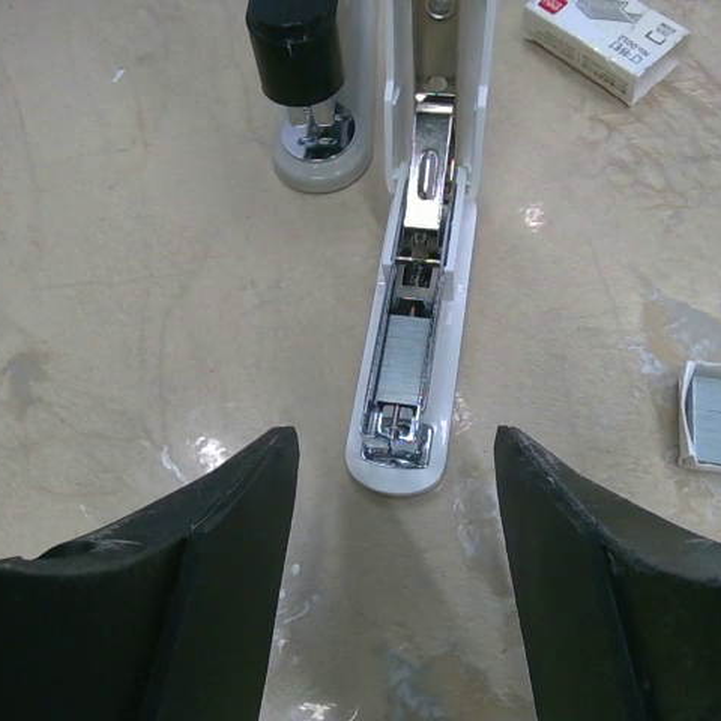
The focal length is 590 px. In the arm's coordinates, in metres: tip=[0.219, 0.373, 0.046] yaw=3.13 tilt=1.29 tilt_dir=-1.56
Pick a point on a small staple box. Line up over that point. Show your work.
Small staple box: pixel (606, 33)
Where the gripper would land: (399, 459)
Error right in the image ~ 0.075 m
Error up in the image ~ 0.153 m
Image right, in the arm's axes = (cos(yaw), sin(yaw)) = (cos(3.13), sin(3.13)) = (-1.000, 0.012)
Image up, in the arm's axes = (-sin(yaw), cos(yaw)) = (-0.012, -1.000)
Move = error right * image right + error up * image up = 0.075 * (-1.000, 0.012) + 0.153 * (-0.012, -1.000) = (-0.077, -0.152) m
Target = tip + move = (0.219, 0.373) + (-0.077, -0.152) = (0.142, 0.221) m
Distance to move = sqrt((-0.077)**2 + (-0.152)**2) = 0.170 m
Lined up to begin with (within 0.02 m)? 0.170 >= 0.02, so no
